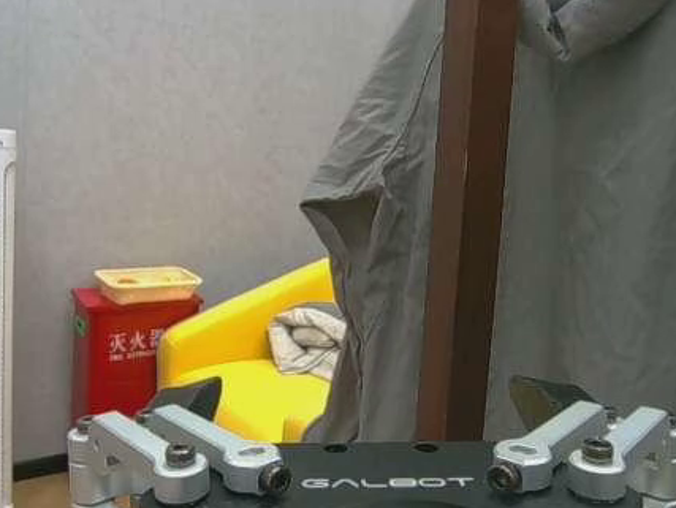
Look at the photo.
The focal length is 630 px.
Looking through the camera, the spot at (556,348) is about 0.46m away.
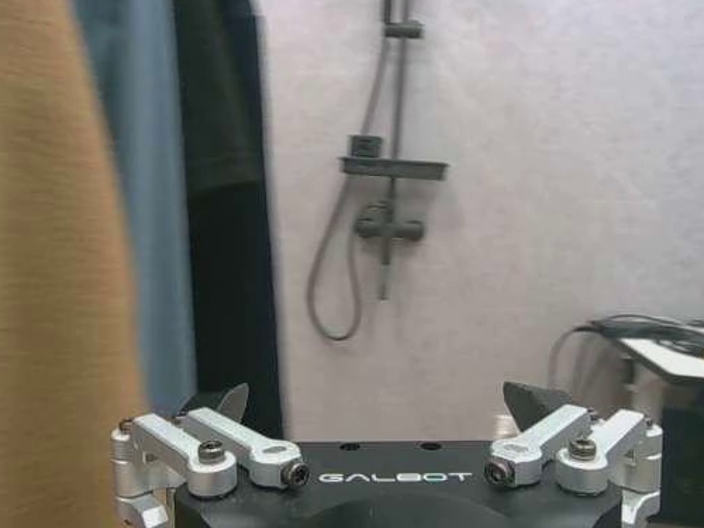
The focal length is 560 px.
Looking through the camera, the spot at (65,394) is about 0.20m away.
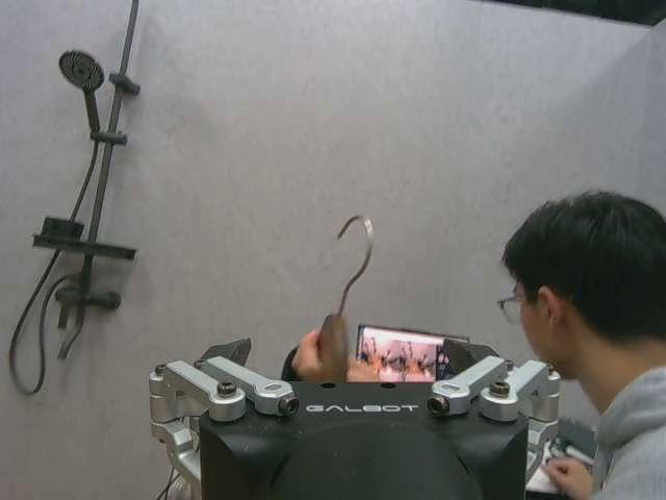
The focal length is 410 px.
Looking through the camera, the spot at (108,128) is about 1.31m away.
